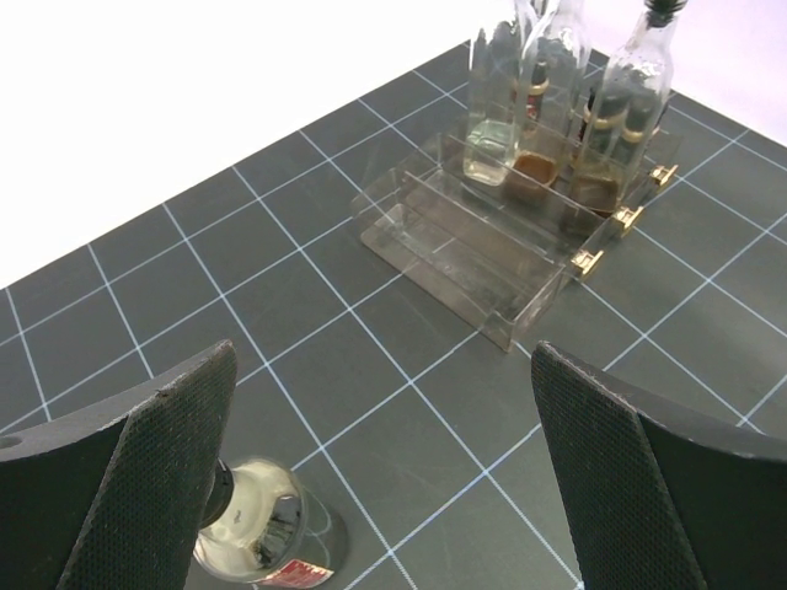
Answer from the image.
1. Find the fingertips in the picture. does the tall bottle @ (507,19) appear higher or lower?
The tall bottle @ (507,19) is higher in the picture.
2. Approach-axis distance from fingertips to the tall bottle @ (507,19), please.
Something like 0.40 meters.
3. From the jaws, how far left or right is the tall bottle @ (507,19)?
Looks like 0.11 meters to the right.
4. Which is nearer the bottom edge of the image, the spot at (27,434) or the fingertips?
The spot at (27,434) is nearer the bottom of the image than the fingertips.
